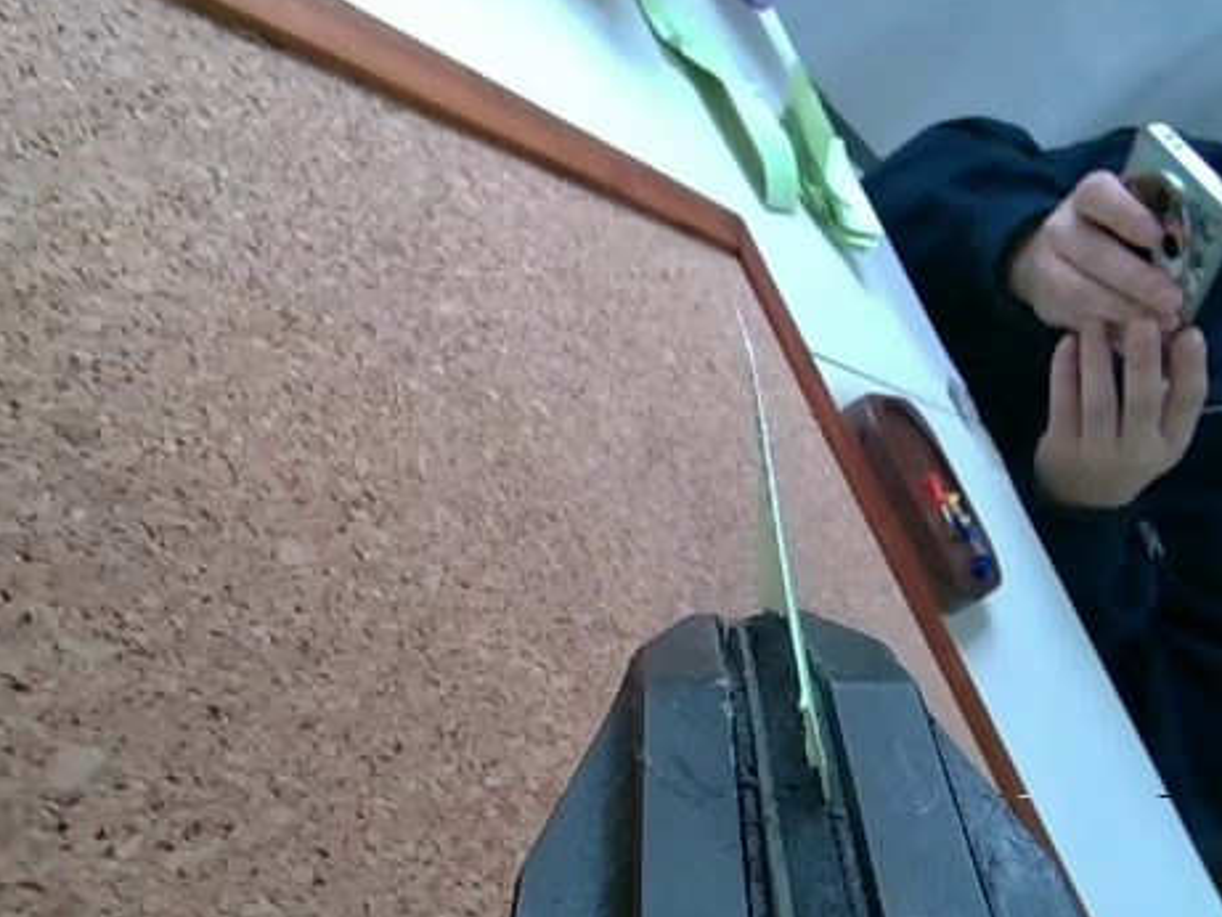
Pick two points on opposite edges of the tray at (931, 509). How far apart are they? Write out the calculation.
Real size: about 8.7 cm
Edge pixels: (875, 396), (977, 600)
Size in pixels = sqrt((977 - 875)^2 + (600 - 396)^2) = 228 px
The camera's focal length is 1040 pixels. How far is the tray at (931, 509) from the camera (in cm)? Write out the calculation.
Depth = focal length * real size / size in pixels = 1040 * 8.7 / 228 = 39.7 cm
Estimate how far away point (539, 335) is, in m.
0.20
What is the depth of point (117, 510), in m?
0.11
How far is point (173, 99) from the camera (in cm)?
14.7
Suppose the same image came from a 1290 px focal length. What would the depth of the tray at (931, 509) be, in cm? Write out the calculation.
Depth = focal length * real size / size in pixels = 1290 * 8.7 / 228 = 49.2 cm
